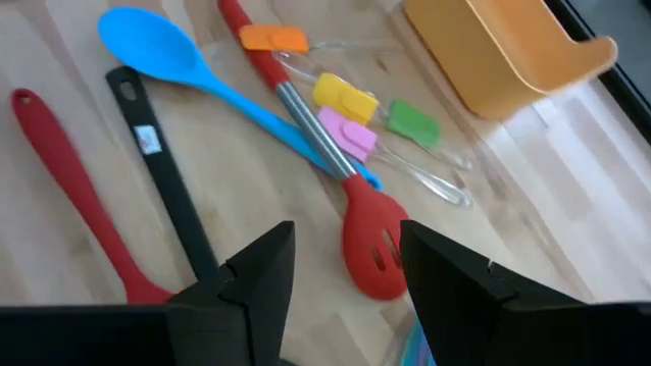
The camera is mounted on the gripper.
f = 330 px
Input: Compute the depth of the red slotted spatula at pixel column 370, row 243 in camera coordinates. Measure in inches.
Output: About 10.1in.
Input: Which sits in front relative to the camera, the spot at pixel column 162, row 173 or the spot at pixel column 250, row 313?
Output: The spot at pixel column 250, row 313.
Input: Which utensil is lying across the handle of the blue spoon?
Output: The red slotted utensil
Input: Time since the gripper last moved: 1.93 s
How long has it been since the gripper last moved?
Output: 1.93 s
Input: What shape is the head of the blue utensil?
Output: Oval
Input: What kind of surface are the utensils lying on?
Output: A light wood-look surface
